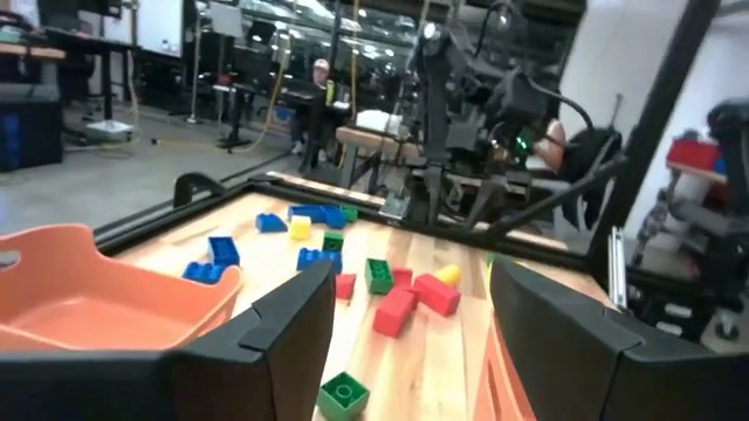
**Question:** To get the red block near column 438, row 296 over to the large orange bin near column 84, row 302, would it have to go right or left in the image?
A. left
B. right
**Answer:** A. left

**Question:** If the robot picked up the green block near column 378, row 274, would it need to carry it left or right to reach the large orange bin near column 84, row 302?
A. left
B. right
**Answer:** A. left

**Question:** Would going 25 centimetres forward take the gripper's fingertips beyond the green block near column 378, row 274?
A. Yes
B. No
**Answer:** B. No

